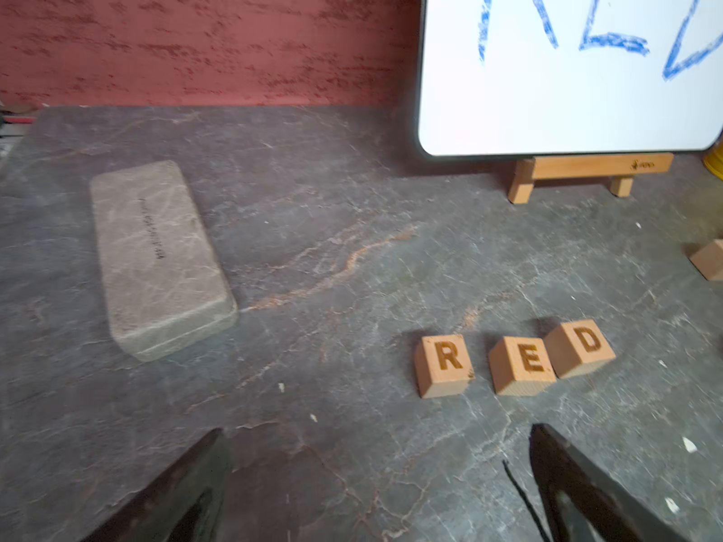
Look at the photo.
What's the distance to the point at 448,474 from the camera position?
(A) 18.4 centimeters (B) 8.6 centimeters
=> A
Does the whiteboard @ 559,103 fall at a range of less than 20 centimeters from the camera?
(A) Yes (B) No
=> B
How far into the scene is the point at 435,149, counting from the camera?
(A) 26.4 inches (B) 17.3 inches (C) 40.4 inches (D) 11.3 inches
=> D
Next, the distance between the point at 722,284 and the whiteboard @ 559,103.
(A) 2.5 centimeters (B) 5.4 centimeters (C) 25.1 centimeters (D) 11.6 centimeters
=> C
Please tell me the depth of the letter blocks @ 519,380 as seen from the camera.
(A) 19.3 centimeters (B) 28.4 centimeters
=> A
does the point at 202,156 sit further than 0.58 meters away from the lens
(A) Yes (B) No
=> B
